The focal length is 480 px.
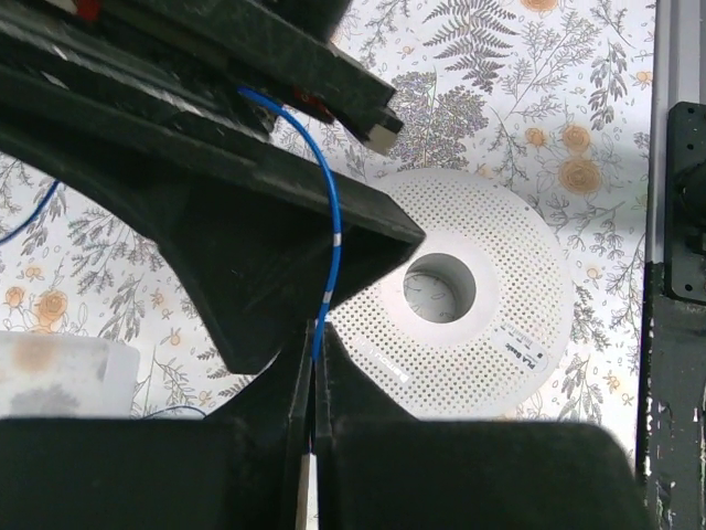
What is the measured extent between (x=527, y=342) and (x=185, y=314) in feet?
0.943

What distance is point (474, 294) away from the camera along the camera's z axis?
367 millimetres

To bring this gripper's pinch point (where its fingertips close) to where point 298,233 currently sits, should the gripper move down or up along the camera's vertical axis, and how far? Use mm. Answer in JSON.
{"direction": "up", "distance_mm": 28}

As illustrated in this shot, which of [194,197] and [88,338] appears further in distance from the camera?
[88,338]

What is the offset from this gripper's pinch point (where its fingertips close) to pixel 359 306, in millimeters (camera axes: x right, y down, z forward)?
(16, 11, 211)

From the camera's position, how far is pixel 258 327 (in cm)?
13.9

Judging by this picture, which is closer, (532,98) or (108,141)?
(108,141)

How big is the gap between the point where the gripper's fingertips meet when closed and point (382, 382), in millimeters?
208

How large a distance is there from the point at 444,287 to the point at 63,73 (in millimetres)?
374

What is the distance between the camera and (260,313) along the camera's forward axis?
136 mm

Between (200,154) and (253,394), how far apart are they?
0.151 ft

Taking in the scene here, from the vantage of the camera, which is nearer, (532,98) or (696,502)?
(696,502)

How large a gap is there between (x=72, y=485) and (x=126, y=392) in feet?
1.374

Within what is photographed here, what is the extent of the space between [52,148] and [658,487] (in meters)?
0.474

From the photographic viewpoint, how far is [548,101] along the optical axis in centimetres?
49.5

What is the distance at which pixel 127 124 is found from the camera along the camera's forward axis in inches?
3.10

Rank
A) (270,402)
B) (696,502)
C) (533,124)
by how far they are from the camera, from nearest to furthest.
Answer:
(270,402), (696,502), (533,124)

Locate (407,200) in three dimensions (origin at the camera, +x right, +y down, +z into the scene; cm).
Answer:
(4.3, -5.2, 38.5)

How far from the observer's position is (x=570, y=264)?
44.4 cm

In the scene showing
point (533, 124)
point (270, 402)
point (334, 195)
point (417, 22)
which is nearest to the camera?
point (270, 402)

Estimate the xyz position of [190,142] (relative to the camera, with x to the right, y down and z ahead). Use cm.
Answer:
(-3.0, -2.2, 8.5)

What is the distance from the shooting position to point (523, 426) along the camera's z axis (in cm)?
3.4

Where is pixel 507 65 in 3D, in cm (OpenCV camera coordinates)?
(16.1, -20.8, 50.6)

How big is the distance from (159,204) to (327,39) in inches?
2.30

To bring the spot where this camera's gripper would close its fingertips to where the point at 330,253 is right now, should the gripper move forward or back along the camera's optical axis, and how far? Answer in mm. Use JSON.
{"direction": "back", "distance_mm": 24}

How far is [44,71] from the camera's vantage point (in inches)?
2.72

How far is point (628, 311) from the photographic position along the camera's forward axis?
0.433m
